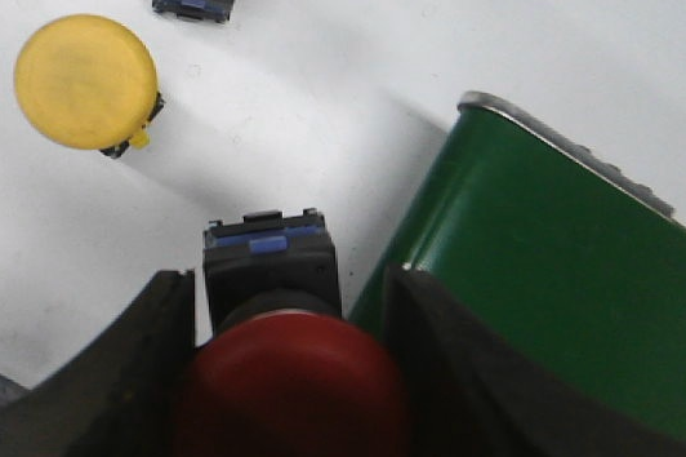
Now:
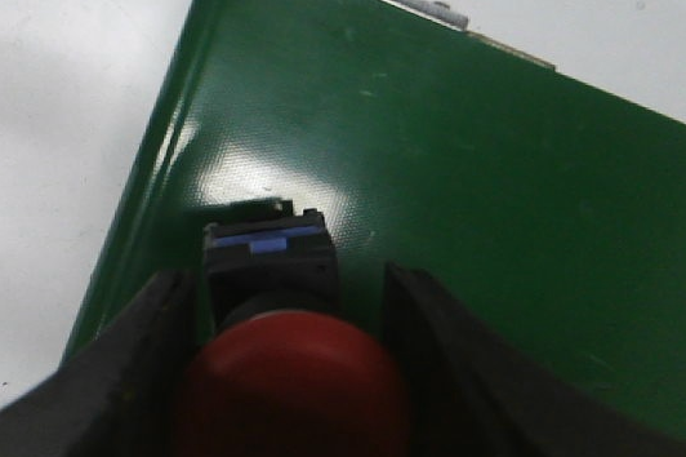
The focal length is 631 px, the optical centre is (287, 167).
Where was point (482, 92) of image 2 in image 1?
[676, 273]
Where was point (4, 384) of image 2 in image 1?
hidden
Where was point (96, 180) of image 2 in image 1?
hidden
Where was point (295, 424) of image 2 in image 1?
moved
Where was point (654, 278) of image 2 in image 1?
out of view
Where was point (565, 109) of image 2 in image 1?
out of view
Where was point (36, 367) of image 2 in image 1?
hidden
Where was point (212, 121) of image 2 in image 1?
[448, 263]
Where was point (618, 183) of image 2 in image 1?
out of view
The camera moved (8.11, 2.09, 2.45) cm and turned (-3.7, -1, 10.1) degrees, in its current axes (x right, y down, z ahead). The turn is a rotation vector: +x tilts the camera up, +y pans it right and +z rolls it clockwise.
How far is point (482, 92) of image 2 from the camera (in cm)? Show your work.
Same point in image 1: (676, 273)
Lens distortion: small
Without the rotation = (676, 273) rotated by (3.7, 1, -10.1) degrees = (698, 162)
Parallax in x = 698 - 482 = 216 px
Pixels from centre = 698 - 287 = 411 px
Depth = (focal length * move right - pixels from centre * move ahead) / parallax = (631 * 8.11 - 411 * 2.45) / 216 = (5117.41 - 1006.95) / 216 = 4110.46 / 216 = 19.0 cm
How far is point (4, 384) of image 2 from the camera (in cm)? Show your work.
Same point in image 1: hidden, so can't triangulate
Depth ~ 24.0 cm
